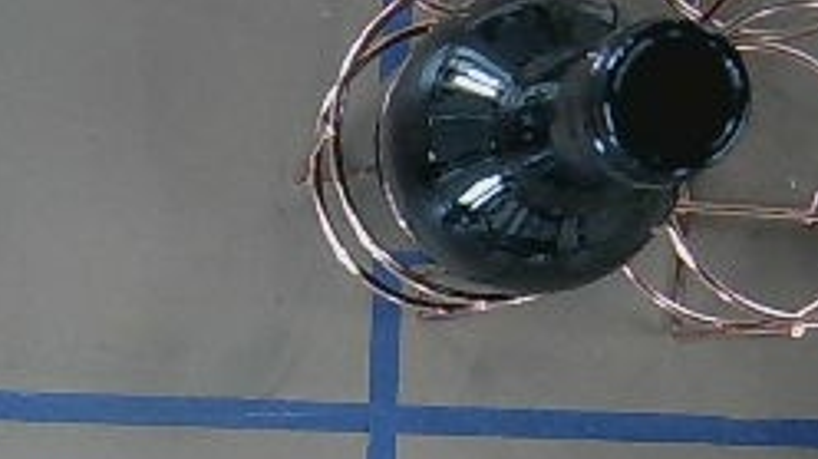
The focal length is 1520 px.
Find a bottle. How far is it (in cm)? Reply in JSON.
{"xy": [526, 160], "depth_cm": 32.8}
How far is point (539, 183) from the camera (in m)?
0.329
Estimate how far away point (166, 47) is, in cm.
50.4
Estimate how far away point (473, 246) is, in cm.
35.1
